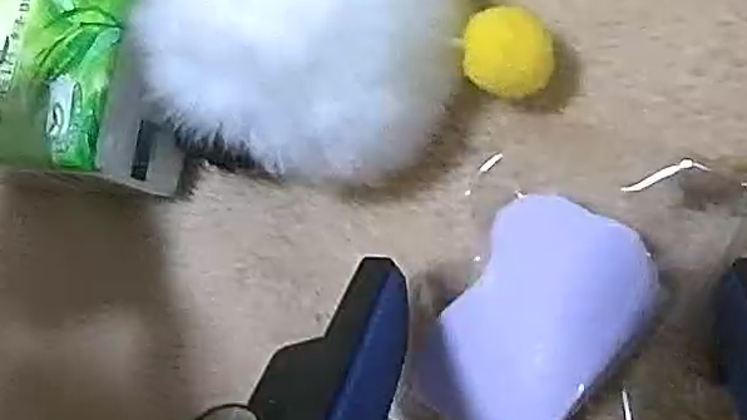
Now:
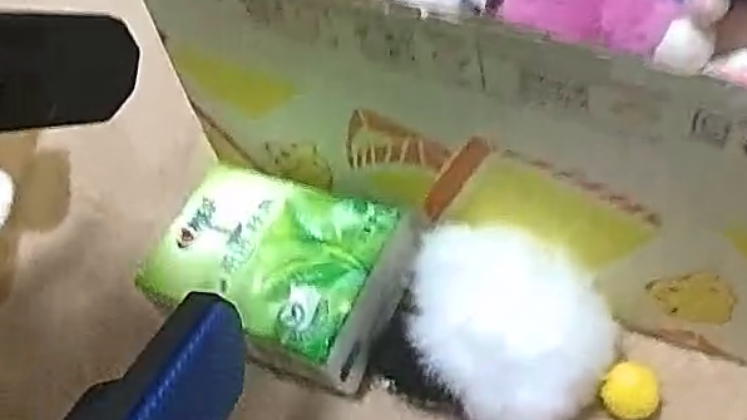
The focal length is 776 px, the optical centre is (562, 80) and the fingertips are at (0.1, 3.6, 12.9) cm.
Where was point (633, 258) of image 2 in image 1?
out of view
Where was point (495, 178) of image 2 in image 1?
out of view
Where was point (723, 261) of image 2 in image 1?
out of view
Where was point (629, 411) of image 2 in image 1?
[509, 86]
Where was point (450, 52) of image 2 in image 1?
out of view
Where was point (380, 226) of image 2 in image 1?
out of view
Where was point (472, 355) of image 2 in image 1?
[224, 77]
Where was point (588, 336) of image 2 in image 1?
out of view
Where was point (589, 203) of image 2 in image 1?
out of view
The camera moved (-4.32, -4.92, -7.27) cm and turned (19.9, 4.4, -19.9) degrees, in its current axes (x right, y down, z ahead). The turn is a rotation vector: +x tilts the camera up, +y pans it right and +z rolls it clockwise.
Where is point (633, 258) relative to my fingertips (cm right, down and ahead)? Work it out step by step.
Match in image 1: out of view, so can't triangulate
Depth by eye ≈ 19.5 cm
Right of the camera = (x - centre x) * depth / focal length = (633 - 562) * 19.5 / 776 = 1.8 cm
Down from the camera = (y - centre y) * depth / focal length = (258 - 80) * 19.5 / 776 = 4.5 cm
Offset = (right, down, depth) - fingertips = (1.8, 4.5, 19.5) - (0.1, 3.6, 12.9) = (1.7, 0.9, 6.6) cm
Between the fingers? no
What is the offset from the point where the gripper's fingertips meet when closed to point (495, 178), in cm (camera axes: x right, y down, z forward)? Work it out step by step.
Match in image 1: out of view, so can't triangulate
Depth by eye ≈ 19.3 cm
Right of the camera = (x - centre x) * depth / focal length = (495 - 562) * 19.3 / 776 = -1.7 cm
Down from the camera = (y - centre y) * depth / focal length = (178 - 80) * 19.3 / 776 = 2.4 cm
Offset = (right, down, depth) - fingertips = (-1.7, 2.4, 19.3) - (0.1, 3.6, 12.9) = (-1.8, -1.2, 6.4) cm
Between the fingers? no
